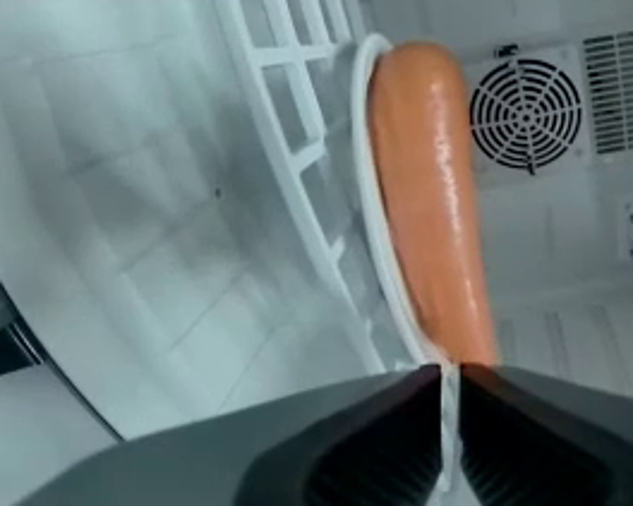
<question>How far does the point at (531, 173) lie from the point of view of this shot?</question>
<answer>10 in</answer>
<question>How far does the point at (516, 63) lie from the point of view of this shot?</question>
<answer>8 in</answer>
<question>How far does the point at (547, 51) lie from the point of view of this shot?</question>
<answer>8 in</answer>
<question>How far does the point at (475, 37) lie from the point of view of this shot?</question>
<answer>8 in</answer>
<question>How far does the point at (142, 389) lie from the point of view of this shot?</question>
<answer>9 in</answer>
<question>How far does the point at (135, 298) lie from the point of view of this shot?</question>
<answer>10 in</answer>
